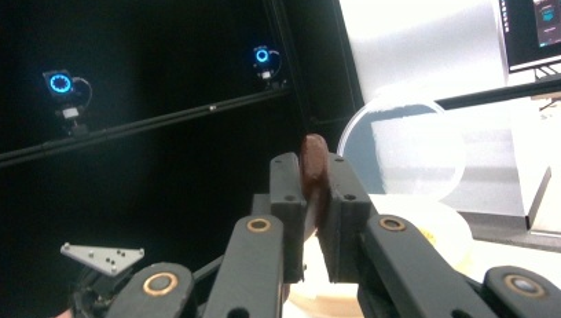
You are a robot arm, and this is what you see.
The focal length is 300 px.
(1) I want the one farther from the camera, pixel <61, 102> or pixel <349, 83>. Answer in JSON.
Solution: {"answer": "pixel <349, 83>"}
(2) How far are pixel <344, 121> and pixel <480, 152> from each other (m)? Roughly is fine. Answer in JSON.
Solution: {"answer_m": 0.8}
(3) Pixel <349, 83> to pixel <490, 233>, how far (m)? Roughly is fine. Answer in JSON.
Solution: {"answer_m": 1.1}
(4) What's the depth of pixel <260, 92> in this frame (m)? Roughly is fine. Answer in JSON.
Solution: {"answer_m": 1.5}
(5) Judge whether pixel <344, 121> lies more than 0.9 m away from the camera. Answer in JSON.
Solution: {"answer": true}
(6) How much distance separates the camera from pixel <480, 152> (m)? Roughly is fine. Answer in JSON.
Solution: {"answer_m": 1.6}
